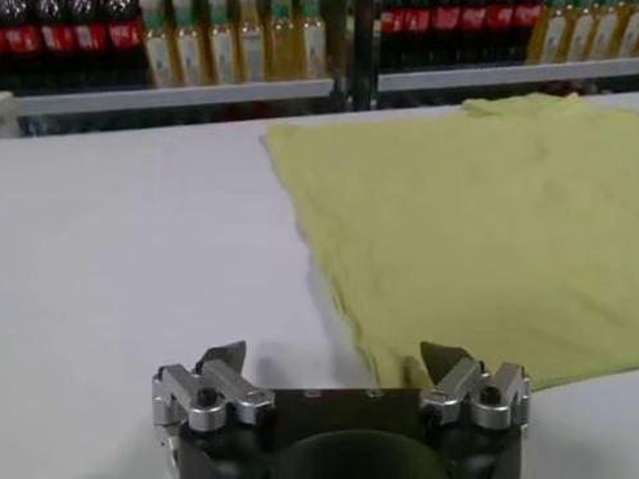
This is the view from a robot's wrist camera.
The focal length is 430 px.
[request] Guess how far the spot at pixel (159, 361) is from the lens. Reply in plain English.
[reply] Relative to the camera, the spot at pixel (159, 361) sits at a depth of 0.243 m.
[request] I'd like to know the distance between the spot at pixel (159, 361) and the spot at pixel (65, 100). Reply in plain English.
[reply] The actual distance between the spot at pixel (159, 361) and the spot at pixel (65, 100) is close to 0.962 m.
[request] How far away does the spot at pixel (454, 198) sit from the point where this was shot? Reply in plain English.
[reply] The estimated depth of the spot at pixel (454, 198) from the camera is 0.399 m.
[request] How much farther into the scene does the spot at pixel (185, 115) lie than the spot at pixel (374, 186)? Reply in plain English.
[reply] From the camera, the spot at pixel (185, 115) is more distant than the spot at pixel (374, 186) by 0.825 m.
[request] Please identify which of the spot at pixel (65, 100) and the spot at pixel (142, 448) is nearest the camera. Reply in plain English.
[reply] Between the spot at pixel (65, 100) and the spot at pixel (142, 448), the one more in the foreground is the spot at pixel (142, 448).
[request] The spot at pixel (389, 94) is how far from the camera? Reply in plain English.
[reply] The distance between the lens and the spot at pixel (389, 94) is 1.302 m.
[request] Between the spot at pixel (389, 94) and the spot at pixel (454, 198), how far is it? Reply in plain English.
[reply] The actual distance between the spot at pixel (454, 198) and the spot at pixel (389, 94) is close to 0.990 m.
